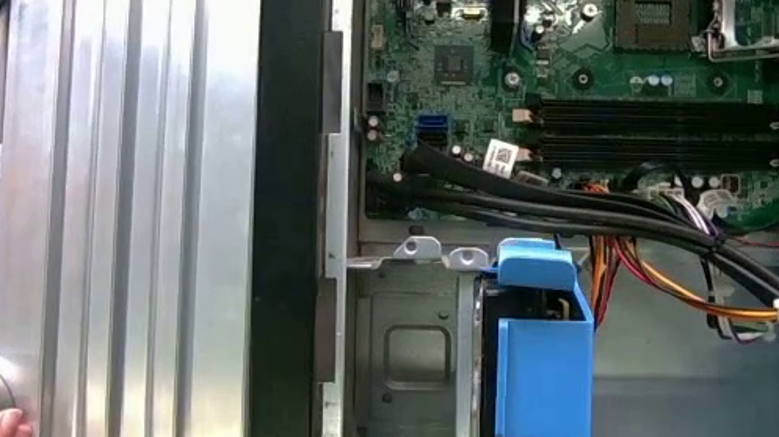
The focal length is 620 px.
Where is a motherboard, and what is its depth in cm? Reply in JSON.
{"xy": [541, 0], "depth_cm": 34.4}
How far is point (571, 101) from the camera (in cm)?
33.8
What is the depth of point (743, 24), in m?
0.342
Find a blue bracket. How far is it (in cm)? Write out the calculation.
Position in the image: (546, 354)
Endpoints: (499, 340), (593, 340)
Size in the image = 593 - 499 = 94 px
Real size ≈ 2.0 cm
Distance from the camera = focal length · real size / size in the image = 620 · 2.0 / 94 = 13.2 cm
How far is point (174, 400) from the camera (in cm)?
35.4
